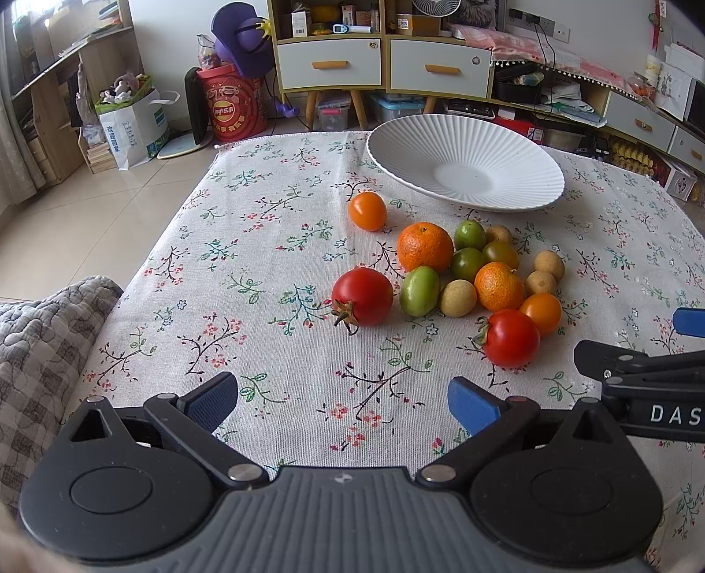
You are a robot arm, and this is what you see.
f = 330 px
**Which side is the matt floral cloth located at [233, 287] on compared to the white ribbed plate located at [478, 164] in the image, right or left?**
left

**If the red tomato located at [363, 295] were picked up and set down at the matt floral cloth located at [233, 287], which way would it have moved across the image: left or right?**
left

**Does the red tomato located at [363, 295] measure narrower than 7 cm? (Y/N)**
Y

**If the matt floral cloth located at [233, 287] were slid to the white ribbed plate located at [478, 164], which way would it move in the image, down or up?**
up

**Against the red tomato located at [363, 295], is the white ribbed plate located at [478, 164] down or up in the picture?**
up

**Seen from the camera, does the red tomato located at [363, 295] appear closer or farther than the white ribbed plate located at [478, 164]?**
closer

